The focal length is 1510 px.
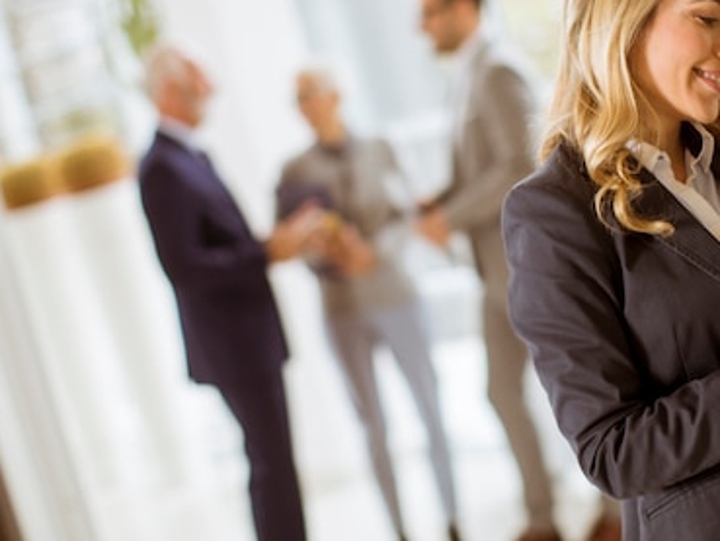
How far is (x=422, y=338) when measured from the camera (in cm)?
512

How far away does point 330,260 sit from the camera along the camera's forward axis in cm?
510

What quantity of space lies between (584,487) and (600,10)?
3.62m

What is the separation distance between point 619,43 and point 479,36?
2.95 metres

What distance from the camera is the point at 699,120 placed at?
72.2 inches

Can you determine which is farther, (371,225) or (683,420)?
(371,225)

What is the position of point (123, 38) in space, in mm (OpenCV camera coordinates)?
(-1000, -986, 6473)

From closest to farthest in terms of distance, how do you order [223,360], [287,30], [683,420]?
[683,420], [223,360], [287,30]

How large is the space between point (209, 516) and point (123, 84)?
1944mm

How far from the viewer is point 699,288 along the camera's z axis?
1769 mm

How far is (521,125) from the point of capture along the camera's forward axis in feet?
15.2

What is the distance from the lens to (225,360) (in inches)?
184

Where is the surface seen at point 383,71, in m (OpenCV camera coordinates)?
(0.09, -0.79, 5.97)

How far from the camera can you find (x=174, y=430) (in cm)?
682

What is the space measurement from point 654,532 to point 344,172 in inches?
133

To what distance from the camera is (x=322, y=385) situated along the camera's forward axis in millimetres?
6454

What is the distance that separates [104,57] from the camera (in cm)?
658

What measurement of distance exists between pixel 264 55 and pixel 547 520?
95.4 inches

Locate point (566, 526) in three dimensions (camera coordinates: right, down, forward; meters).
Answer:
(0.70, 0.87, 5.08)

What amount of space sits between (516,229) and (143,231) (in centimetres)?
504

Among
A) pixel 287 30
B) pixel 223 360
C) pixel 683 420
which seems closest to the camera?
pixel 683 420

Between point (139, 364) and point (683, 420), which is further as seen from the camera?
point (139, 364)
